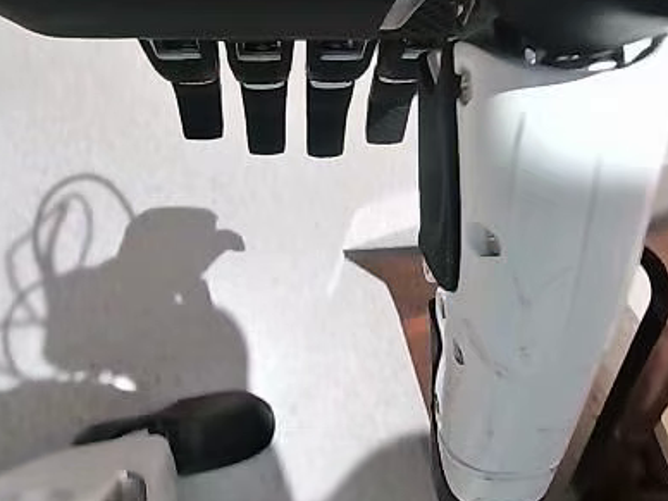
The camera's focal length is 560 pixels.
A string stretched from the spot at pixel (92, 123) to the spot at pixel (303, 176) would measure 23.1 centimeters.
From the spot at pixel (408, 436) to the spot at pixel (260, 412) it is 15.5 centimeters.
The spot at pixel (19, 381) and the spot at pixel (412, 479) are 38.1 centimeters apart.
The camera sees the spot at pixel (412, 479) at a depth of 58.2 centimeters.
